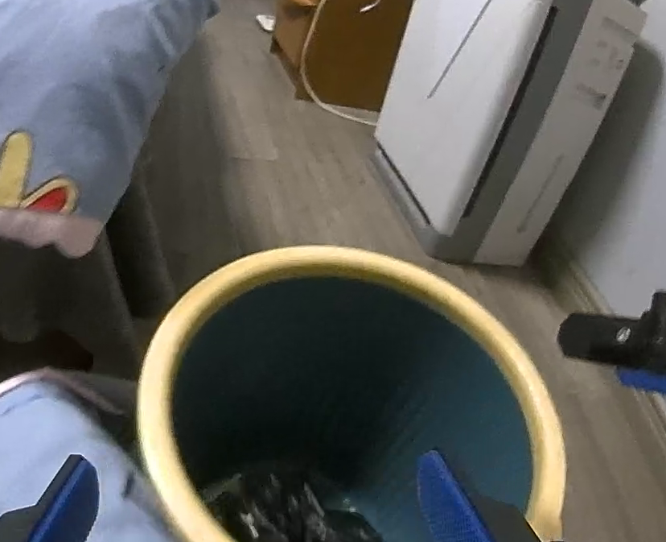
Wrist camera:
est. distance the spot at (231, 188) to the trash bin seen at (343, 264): 57 cm.
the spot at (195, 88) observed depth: 121 cm.
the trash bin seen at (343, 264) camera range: 36 cm.
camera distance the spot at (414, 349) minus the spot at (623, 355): 23 cm.
